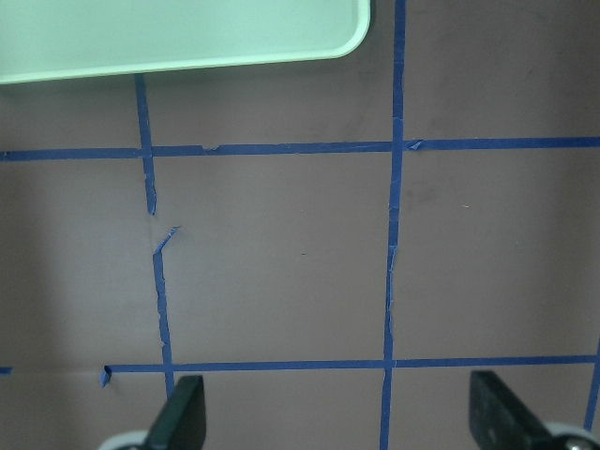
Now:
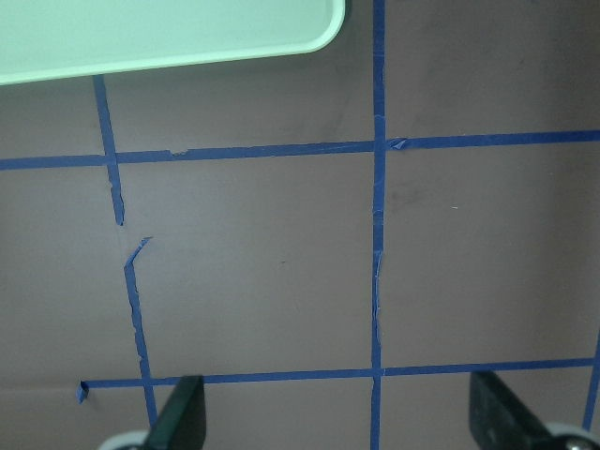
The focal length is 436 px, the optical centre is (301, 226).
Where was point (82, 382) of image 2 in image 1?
[106, 367]
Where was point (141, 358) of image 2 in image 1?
[163, 344]
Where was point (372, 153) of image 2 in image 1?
[390, 153]
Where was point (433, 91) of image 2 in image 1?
[448, 97]
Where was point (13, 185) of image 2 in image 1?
[54, 174]
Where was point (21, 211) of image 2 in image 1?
[59, 199]
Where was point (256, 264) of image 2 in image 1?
[277, 256]
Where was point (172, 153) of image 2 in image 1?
[204, 148]
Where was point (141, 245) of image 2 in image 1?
[170, 234]
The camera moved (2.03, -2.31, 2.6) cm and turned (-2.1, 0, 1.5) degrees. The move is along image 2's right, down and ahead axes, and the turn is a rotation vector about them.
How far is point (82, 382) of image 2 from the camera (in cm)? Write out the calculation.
Same point in image 1: (106, 367)
Lens distortion: small
Corrected for the turn = (106, 367) rotated by (2.1, 0, -1.5) degrees = (112, 355)
Disparity in x = 112 - 82 = 30 px
Pixels from centre = 112 - 301 = -189 px
Depth = (focal length × move right - pixels from centre × move ahead) / disparity = (436 × 2.03 - (-189) × 2.6) / 30 = (885.08 - (-491.4)) / 30 = 1376.48 / 30 = 45.9 cm
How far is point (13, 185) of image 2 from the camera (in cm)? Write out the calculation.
Same point in image 1: (54, 174)
Lens distortion: small
Corrected for the turn = (54, 174) rotated by (2.1, 0, -1.5) degrees = (51, 164)
Disparity in x = 51 - 13 = 38 px
Pixels from centre = 51 - 301 = -250 px
Depth = (focal length × move right - pixels from centre × move ahead) / disparity = (436 × 2.03 - (-250) × 2.6) / 38 = (885.08 - (-650)) / 38 = 1535.08 / 38 = 40.4 cm
